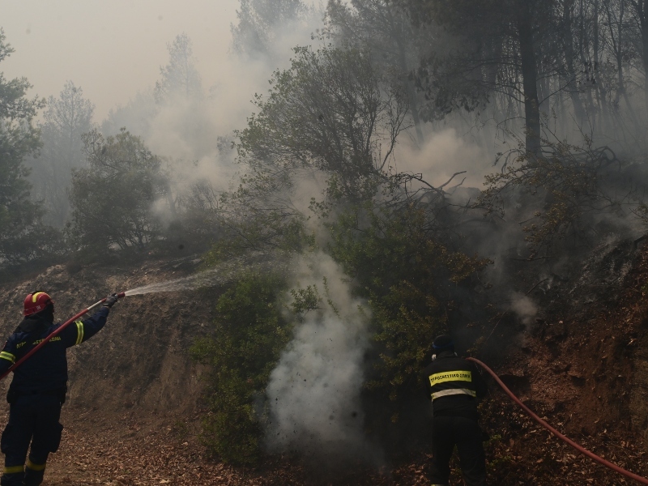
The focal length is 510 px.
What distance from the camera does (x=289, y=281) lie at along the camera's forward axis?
30.8ft

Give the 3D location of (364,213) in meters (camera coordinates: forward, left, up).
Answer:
(11.02, -0.89, 0.64)

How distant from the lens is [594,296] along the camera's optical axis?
24.7ft

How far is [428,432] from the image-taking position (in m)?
7.30

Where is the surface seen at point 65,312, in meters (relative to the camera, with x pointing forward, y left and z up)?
(15.45, 7.56, -2.03)

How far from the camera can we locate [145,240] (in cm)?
1774

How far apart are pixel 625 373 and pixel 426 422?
2772 millimetres

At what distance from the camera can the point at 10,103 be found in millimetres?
21268

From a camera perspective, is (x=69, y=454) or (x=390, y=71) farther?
(x=390, y=71)

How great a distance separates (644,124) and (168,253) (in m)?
22.6

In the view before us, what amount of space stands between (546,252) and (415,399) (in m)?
3.64

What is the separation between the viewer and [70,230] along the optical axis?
57.8 feet

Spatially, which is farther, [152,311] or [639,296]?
[152,311]

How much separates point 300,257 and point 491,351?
3872 millimetres

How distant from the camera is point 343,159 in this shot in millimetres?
12024

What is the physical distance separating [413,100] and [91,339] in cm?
1309

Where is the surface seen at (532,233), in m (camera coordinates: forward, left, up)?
(9.29, -3.87, 0.17)

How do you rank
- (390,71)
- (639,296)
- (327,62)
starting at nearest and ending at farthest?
1. (639,296)
2. (327,62)
3. (390,71)

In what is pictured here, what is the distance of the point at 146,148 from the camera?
1867cm

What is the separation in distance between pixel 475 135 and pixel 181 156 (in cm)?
1347

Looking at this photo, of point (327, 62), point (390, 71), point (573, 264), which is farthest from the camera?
point (390, 71)

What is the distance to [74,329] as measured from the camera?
5.76 m

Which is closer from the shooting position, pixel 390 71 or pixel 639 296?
pixel 639 296
